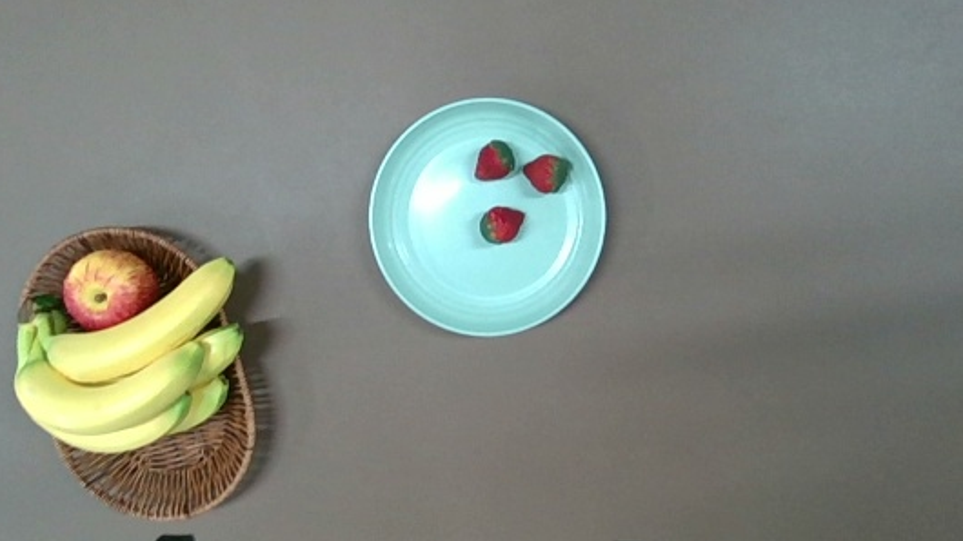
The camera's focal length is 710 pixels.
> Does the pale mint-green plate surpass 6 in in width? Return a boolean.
True
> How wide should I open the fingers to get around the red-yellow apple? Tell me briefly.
My estimate is 3.0 in.
